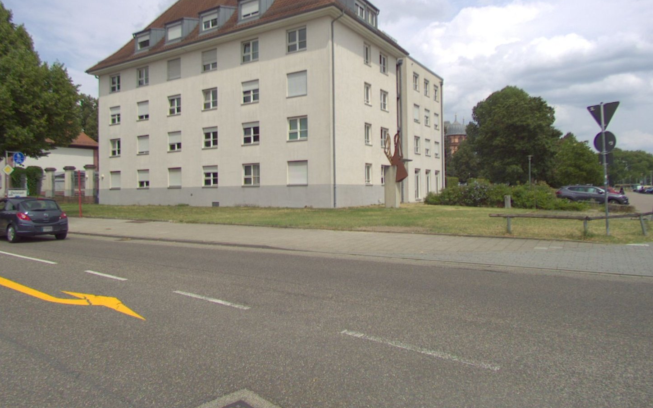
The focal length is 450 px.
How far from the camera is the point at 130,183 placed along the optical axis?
35818mm

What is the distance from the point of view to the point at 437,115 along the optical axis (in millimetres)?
45033

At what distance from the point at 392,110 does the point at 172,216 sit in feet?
61.7

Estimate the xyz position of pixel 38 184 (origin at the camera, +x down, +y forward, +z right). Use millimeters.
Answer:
(-1886, 44125, -29633)

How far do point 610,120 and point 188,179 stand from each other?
87.0ft

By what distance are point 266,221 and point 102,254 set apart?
852cm

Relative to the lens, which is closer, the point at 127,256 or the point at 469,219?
the point at 127,256

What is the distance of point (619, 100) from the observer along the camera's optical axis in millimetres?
12801

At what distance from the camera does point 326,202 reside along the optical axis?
87.1 ft

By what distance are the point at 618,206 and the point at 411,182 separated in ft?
48.2

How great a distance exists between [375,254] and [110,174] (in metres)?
33.3

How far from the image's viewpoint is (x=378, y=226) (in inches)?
643

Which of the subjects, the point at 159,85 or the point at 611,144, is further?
the point at 159,85

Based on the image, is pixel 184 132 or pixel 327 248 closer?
pixel 327 248

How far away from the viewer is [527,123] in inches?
2813

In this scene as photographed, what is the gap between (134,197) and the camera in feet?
117

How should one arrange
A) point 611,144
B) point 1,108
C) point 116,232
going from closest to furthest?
point 611,144 → point 116,232 → point 1,108

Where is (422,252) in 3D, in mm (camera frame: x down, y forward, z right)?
(1117, 11050, 2291)

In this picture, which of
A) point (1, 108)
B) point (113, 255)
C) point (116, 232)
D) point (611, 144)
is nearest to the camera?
point (113, 255)

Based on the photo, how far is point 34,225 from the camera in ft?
42.2

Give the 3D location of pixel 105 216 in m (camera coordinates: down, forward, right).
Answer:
(0.74, 24.94, -12.67)

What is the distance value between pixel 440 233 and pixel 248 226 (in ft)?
24.9

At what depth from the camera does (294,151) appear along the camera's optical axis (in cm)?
2754
